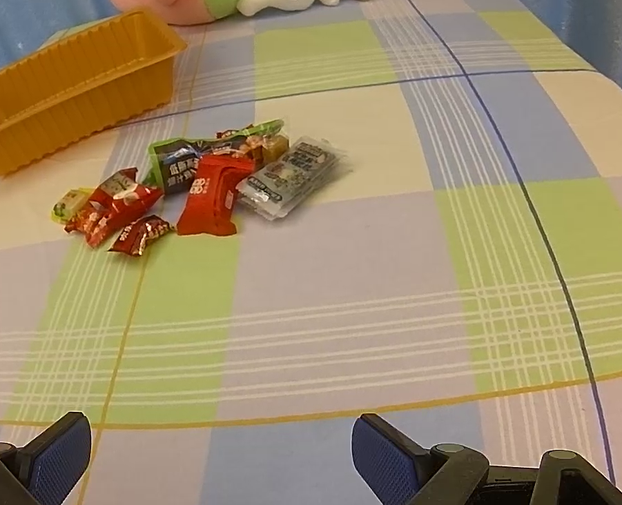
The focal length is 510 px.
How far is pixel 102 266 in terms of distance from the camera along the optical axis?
38.4 cm

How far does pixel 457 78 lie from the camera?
0.511 metres

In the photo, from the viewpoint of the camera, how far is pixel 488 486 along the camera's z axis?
3.32 inches

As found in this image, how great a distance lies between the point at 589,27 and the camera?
91.2cm

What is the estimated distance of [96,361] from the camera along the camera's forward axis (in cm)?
31.9

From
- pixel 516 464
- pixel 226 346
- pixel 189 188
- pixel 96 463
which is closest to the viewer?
pixel 516 464

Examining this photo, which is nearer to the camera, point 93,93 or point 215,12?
point 93,93

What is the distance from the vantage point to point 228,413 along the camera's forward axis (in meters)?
0.285

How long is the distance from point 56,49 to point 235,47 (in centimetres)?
23.9

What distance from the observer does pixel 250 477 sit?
0.840ft

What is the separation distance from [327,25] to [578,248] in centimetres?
45.5

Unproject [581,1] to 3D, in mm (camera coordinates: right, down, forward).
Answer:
(590, -531, 888)

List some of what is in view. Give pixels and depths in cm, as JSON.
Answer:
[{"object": "checked pastel tablecloth", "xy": [362, 304], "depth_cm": 32.8}]

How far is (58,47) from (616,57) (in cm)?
102.5

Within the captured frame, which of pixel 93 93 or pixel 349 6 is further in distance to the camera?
pixel 349 6

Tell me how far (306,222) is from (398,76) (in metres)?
0.233

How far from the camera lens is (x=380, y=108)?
1.586 feet

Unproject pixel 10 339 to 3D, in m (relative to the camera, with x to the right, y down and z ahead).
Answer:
(-0.227, 0.064, 0.342)
